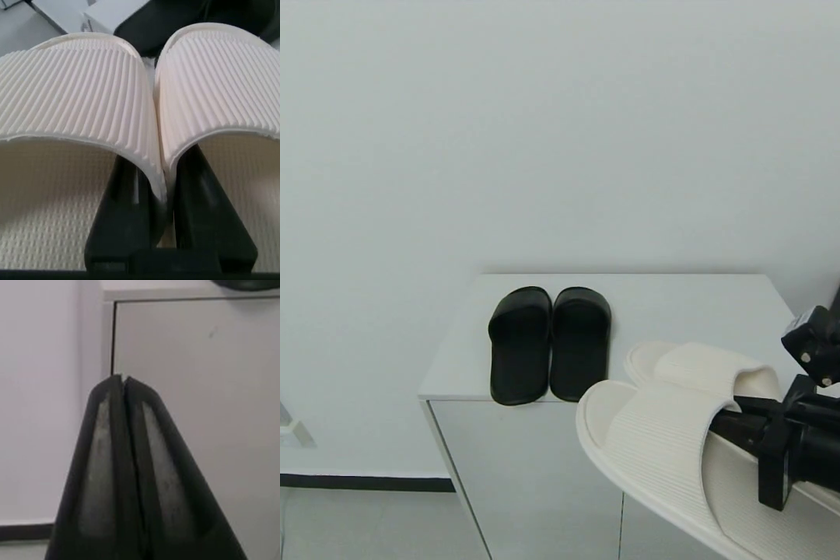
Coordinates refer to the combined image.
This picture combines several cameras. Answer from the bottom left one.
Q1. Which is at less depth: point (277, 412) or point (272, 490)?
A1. Point (277, 412) sits closer.

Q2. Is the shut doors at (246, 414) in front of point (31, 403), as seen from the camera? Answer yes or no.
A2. Yes.

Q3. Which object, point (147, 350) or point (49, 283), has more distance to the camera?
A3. I'd go with point (49, 283).

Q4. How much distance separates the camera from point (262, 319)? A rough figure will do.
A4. 430 mm.

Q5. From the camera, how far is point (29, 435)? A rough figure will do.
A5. I'd say 883 mm.

